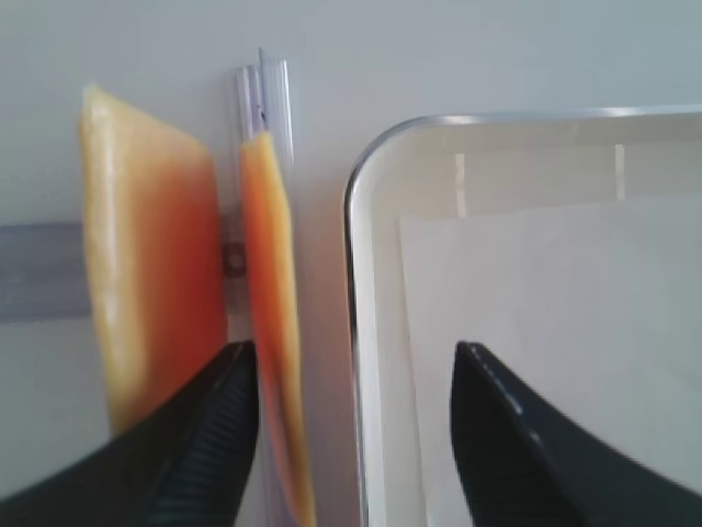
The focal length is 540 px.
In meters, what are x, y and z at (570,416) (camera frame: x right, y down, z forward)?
(0.085, 0.068, 0.210)

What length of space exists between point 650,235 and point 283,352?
0.522 feet

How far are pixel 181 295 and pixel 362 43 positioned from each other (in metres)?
0.111

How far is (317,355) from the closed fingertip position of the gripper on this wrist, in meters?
0.086

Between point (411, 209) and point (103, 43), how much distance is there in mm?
124

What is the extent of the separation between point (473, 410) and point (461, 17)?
0.466 feet

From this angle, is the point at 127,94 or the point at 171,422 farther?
the point at 127,94

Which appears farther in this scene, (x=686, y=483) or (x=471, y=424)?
(x=686, y=483)

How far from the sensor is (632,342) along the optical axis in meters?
0.207

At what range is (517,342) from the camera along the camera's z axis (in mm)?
206

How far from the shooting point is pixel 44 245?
0.646 feet

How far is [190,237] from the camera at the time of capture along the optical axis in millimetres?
143

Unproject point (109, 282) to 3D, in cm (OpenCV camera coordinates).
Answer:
(-4.4, 0.8, 9.8)

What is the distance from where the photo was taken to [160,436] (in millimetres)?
79

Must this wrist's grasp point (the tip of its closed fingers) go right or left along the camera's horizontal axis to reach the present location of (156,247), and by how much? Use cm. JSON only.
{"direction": "left", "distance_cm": 4.3}

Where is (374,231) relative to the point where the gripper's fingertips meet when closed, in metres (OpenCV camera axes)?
(0.007, -0.031, 0.080)

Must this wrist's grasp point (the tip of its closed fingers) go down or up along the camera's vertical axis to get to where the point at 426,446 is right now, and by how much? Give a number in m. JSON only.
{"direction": "down", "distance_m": 0.052}

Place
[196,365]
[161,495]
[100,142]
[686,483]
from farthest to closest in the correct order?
[686,483]
[196,365]
[100,142]
[161,495]

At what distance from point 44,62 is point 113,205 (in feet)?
0.410

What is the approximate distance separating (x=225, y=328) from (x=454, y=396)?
9.9cm

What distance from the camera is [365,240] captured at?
0.656 ft

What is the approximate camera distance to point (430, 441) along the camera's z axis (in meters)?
0.210

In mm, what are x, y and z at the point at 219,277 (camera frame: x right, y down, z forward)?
(-45, 12, 182)

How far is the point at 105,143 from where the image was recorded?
9.8 cm

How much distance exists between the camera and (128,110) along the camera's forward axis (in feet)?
0.349

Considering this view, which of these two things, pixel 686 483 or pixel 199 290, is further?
pixel 686 483

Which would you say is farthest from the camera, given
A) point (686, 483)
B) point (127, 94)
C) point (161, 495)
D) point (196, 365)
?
point (686, 483)
